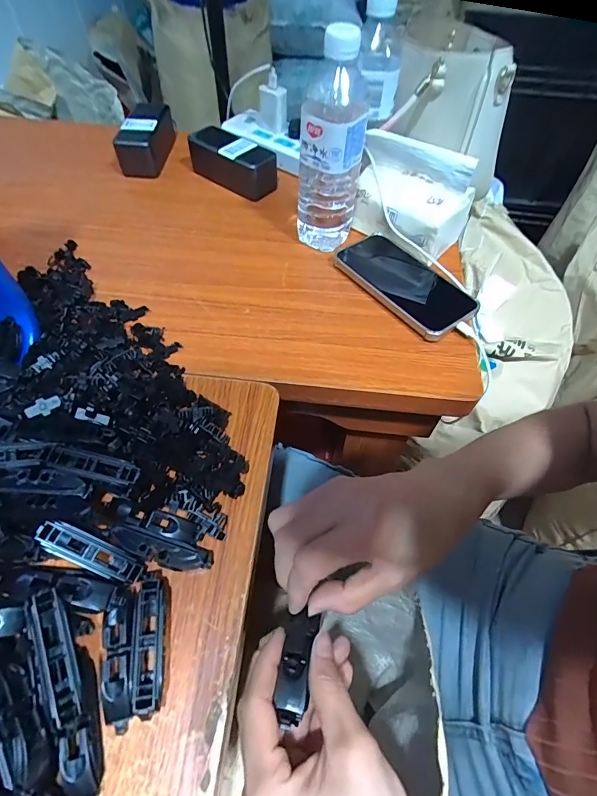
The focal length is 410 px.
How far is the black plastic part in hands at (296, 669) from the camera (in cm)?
21.8
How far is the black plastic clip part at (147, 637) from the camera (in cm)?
27.4
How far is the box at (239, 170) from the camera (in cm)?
58.4
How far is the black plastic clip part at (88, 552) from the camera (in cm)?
29.0
